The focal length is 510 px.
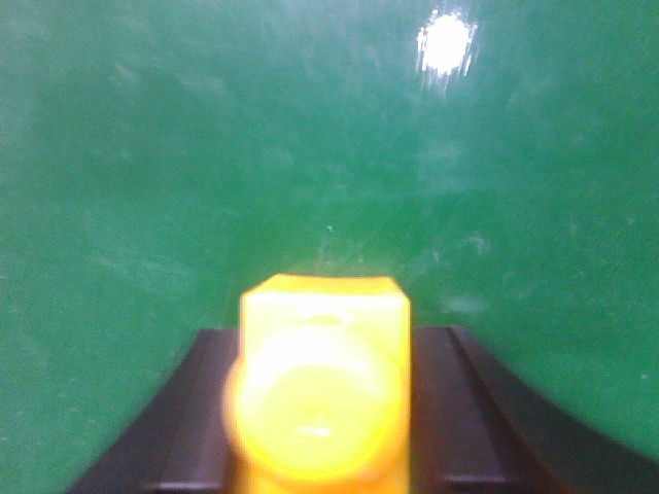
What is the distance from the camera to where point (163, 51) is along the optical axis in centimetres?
14.2

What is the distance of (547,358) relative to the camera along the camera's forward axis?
0.441ft

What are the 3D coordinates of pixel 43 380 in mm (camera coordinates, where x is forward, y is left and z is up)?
(146, 82, -43)

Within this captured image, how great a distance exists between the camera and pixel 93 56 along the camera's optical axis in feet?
0.47

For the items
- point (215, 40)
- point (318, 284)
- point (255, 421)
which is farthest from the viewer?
point (215, 40)

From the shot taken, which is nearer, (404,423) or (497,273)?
(404,423)

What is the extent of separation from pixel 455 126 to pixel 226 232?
0.07 m

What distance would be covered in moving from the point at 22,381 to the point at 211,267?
65 mm

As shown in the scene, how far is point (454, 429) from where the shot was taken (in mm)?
81

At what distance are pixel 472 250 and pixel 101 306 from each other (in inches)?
4.09

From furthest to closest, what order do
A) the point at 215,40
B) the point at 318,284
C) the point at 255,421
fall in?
the point at 215,40, the point at 318,284, the point at 255,421

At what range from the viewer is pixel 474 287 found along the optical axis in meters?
0.14

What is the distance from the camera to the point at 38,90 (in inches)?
5.70

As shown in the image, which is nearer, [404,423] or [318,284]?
[404,423]

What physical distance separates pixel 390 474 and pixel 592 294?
0.07m

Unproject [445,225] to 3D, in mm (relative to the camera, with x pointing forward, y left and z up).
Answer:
(136, -31, 1)

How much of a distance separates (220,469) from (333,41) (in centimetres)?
10.8

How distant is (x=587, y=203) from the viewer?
0.13m

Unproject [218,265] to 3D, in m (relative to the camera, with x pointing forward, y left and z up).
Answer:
(0.141, 0.031, -0.009)

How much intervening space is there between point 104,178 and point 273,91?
0.05 meters

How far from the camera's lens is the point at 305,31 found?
0.14 meters

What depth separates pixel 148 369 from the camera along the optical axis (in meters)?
0.14

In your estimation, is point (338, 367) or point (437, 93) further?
point (437, 93)
